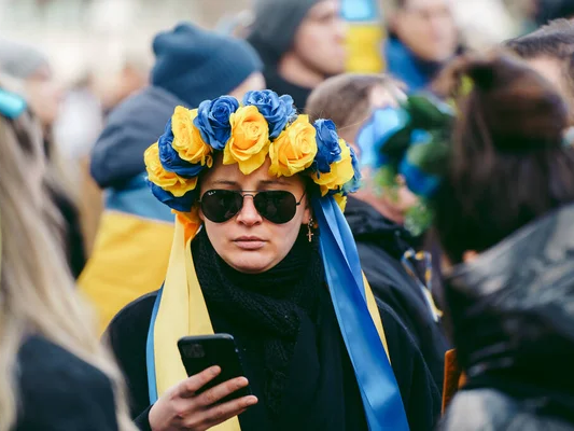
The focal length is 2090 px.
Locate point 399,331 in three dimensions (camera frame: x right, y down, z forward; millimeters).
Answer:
(371, 384, 6935)

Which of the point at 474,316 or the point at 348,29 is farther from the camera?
the point at 348,29

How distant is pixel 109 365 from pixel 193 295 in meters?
2.45

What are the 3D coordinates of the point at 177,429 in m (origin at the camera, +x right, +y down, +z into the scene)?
(-0.31, 0.60, 5.84)

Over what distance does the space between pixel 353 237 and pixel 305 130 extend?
1.07 m

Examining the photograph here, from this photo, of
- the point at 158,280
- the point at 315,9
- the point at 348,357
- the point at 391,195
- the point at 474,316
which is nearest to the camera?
the point at 474,316

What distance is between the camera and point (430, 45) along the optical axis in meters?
13.4

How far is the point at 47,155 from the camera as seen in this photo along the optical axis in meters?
13.2

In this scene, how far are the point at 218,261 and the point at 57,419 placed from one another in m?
2.86

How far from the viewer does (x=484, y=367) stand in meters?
4.23

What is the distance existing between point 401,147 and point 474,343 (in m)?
0.77

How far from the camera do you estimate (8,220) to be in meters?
4.20

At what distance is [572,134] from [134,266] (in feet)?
17.2

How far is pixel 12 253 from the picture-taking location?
416 cm

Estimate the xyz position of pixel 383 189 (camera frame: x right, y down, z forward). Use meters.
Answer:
(0.26, -0.07, 5.51)

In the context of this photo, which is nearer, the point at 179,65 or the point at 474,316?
the point at 474,316

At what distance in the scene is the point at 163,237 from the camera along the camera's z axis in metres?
10.1

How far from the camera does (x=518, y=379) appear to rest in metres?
4.13

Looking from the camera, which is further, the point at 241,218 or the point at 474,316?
the point at 241,218

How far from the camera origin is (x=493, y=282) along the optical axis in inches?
166

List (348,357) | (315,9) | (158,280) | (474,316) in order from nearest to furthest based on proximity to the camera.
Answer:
(474,316), (348,357), (158,280), (315,9)

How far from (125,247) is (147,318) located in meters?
3.34

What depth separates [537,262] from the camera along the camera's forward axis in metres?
4.15
